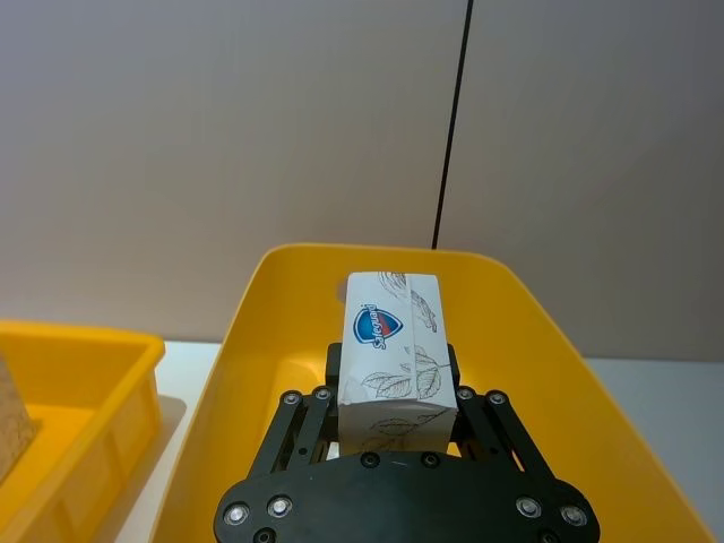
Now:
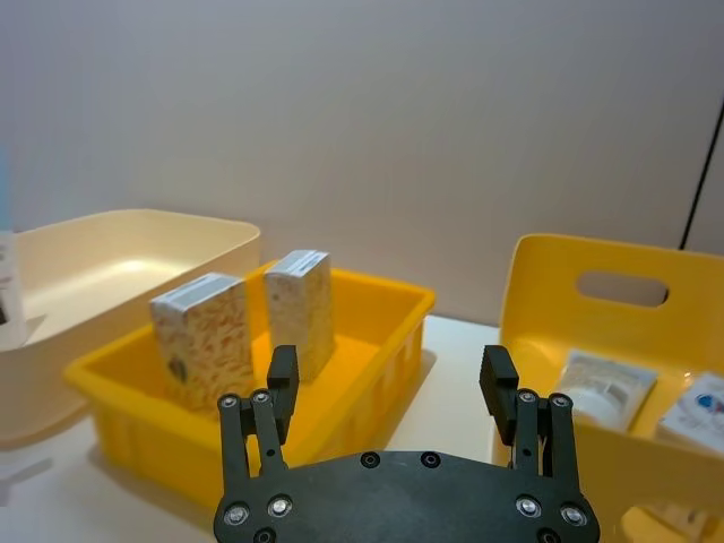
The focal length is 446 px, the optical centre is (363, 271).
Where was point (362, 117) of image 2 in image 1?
[31, 96]
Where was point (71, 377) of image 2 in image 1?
out of view
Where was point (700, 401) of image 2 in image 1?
hidden
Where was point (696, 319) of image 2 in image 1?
[451, 315]
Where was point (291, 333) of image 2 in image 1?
out of view
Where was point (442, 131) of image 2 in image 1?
[152, 119]
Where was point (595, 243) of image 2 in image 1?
[350, 247]
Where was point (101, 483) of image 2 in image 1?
out of view
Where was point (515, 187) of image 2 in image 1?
[255, 186]
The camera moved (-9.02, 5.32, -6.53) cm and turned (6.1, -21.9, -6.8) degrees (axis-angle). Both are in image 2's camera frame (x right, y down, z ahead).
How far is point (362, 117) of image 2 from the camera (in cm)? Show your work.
In image 1: (31, 96)
Lens distortion: small
Without the rotation = (31, 96) rotated by (-6.1, 21.9, 6.8) degrees = (266, 151)
Disparity in x = 266 - 362 = -96 px
Pixels from centre = 266 - 363 = -97 px
Depth = (focal length × move right - pixels from centre × move ahead) / disparity = (446 × (-9.02) - (-97) × (-6.53)) / (-96) = (-4022.92 - 633.41) / (-96) = -4656.33 / (-96) = 48.5 cm
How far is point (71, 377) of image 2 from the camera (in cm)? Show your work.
In image 1: out of view, so can't triangulate
Depth by eye ≈ 26.8 cm
